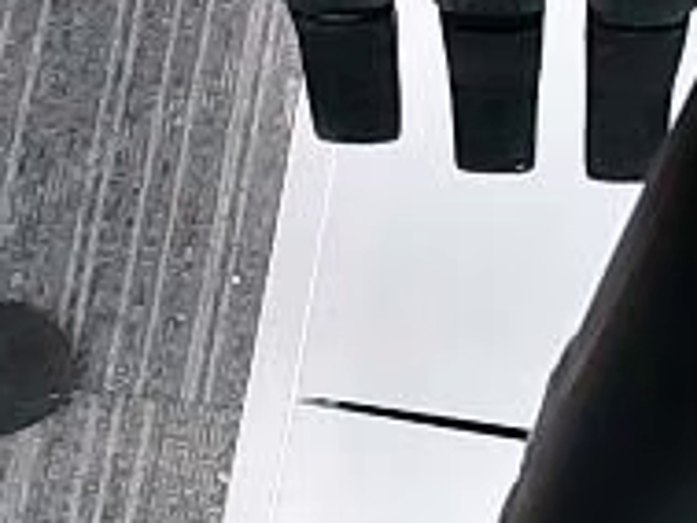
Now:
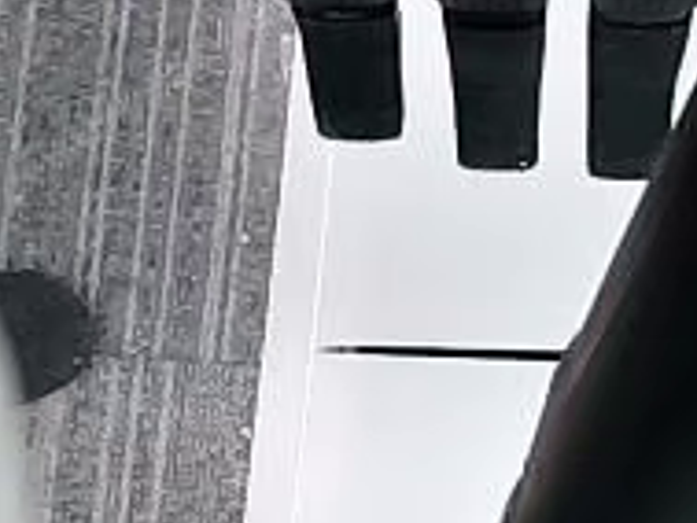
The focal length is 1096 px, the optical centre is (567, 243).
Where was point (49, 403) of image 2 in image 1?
[26, 436]
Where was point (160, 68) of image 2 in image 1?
[162, 105]
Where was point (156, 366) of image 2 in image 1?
[136, 405]
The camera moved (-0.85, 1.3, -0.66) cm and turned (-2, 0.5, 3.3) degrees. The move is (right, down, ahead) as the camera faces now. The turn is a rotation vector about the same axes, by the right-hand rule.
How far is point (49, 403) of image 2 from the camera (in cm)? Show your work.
Same point in image 1: (26, 436)
Lens distortion: small
Corrected for the turn = (26, 436) rotated by (2, -0.5, -3.3) degrees = (28, 429)
Parallax in y = 429 - 403 = 26 px
Pixels from centre = 429 - 243 = 186 px
Depth = (focal length * move down - pixels from centre * move ahead) / parallax = (1096 * 1.3 - 186 * (-0.66)) / 26 = (1424.8 - (-122.76)) / 26 = 1547.56 / 26 = 59.5 cm
